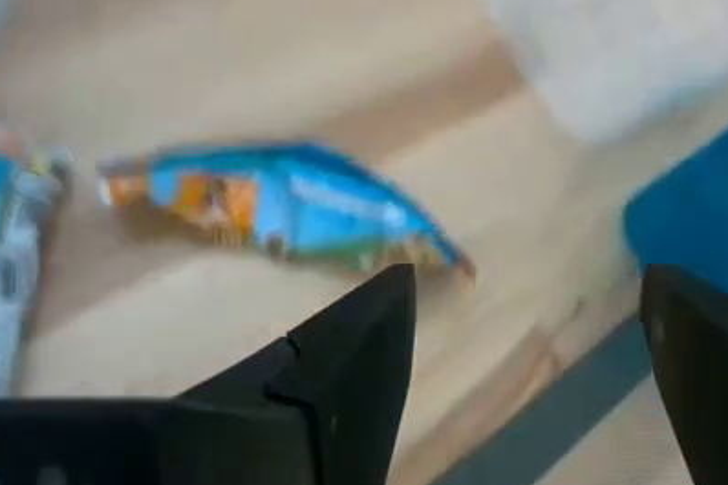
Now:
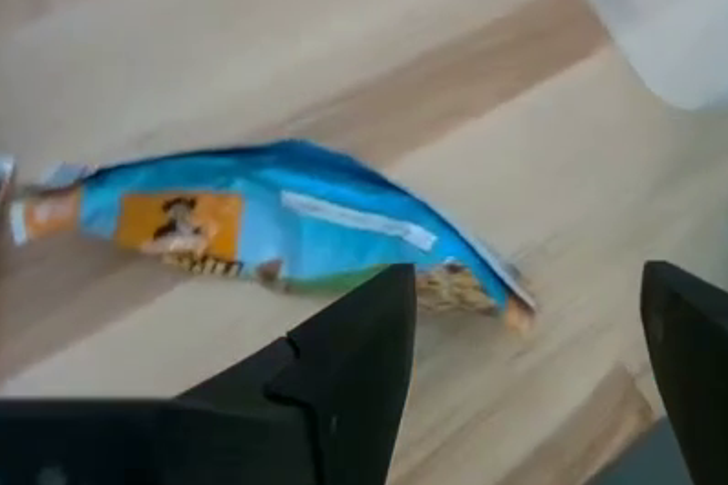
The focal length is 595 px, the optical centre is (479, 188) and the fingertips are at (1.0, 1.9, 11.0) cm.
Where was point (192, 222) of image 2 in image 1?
[223, 201]
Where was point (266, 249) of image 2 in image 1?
[274, 223]
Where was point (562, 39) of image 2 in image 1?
[494, 83]
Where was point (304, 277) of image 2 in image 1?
[304, 249]
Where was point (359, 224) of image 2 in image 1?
[348, 207]
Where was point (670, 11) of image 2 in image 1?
[573, 66]
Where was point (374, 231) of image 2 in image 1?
[359, 212]
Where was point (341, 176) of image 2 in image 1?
[335, 172]
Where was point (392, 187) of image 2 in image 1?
[372, 182]
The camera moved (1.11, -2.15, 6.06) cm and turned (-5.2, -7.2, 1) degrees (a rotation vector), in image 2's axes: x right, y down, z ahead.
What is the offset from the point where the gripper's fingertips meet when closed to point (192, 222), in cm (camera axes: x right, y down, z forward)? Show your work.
In image 1: (223, 201)
Lens distortion: small
With the camera's turn undone = (223, 201) rotated by (5.2, 7.2, -1) degrees = (307, 151)
Shift in x = 307 - 192 = 115 px
Pixels from centre = 307 - 479 = -172 px
Depth = (focal length * move right - pixels from centre * move ahead) / shift = (595 * 1.11 - (-172) * 6.06) / 115 = (660.45 - (-1042.32)) / 115 = 1702.77 / 115 = 14.8 cm
Right of the camera = (x - centre x) * depth / focal length = (192 - 479) * 14.8 / 595 = -7.1 cm
Down from the camera = (y - centre y) * depth / focal length = (222 - 188) * 14.8 / 595 = 0.8 cm
Offset = (right, down, depth) - fingertips = (-7.1, 0.8, 14.8) - (1.0, 1.9, 11.0) = (-8.1, -1.1, 3.8) cm
Would closing now pinch that exact spot? no
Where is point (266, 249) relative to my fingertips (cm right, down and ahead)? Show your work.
In image 1: (274, 223)
Lens distortion: small
With the camera's turn undone = (274, 223) rotated by (5.2, 7.2, -1) degrees = (355, 171)
Shift in x = 355 - 266 = 89 px
Pixels from centre = 355 - 479 = -124 px
Depth = (focal length * move right - pixels from centre * move ahead) / shift = (595 * 1.11 - (-124) * 6.06) / 89 = (660.45 - (-751.44)) / 89 = 1411.89 / 89 = 15.9 cm
Right of the camera = (x - centre x) * depth / focal length = (266 - 479) * 15.9 / 595 = -5.7 cm
Down from the camera = (y - centre y) * depth / focal length = (249 - 188) * 15.9 / 595 = 1.6 cm
Offset = (right, down, depth) - fingertips = (-5.7, 1.6, 15.9) - (1.0, 1.9, 11.0) = (-6.7, -0.3, 4.9) cm
Would closing now pinch that exact spot? no
